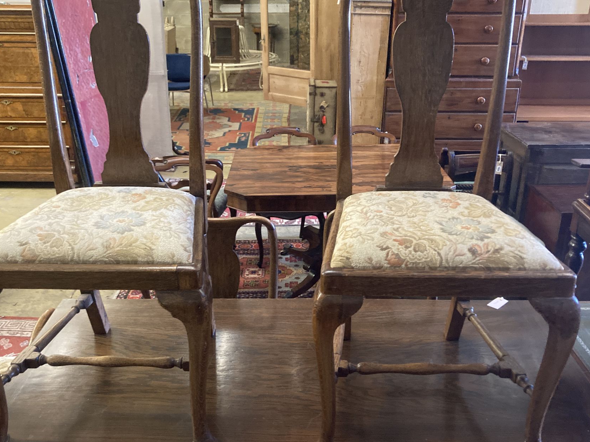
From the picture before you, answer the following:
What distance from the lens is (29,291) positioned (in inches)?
101

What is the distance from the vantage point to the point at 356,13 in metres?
3.12

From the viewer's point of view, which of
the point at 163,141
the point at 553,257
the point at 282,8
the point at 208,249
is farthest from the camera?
the point at 282,8

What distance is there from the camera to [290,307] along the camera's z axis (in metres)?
1.64

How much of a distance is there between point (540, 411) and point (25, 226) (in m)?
1.14

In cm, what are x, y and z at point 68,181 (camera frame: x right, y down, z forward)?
(-60, -10, 140)

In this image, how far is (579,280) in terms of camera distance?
2.39 m

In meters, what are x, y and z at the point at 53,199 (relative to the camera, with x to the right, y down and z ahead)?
(-0.59, -0.05, 1.28)

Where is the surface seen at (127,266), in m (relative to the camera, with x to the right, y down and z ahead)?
(-0.33, 0.09, 1.05)

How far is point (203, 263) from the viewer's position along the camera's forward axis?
3.90 ft

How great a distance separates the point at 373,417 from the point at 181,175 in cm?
325

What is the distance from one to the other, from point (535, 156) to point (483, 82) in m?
0.66

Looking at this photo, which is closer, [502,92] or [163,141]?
[502,92]

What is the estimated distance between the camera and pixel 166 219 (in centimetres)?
116

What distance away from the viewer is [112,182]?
54.4 inches

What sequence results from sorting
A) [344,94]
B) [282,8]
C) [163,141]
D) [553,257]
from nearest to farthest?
[553,257], [344,94], [163,141], [282,8]

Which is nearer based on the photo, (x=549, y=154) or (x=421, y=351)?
(x=421, y=351)

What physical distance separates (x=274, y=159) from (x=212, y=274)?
3.16ft

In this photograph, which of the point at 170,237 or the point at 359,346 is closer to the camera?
the point at 170,237

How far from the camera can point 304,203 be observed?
6.96 feet

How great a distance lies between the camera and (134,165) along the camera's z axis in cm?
138

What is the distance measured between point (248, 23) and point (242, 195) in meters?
6.88

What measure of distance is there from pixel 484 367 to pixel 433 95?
663 millimetres
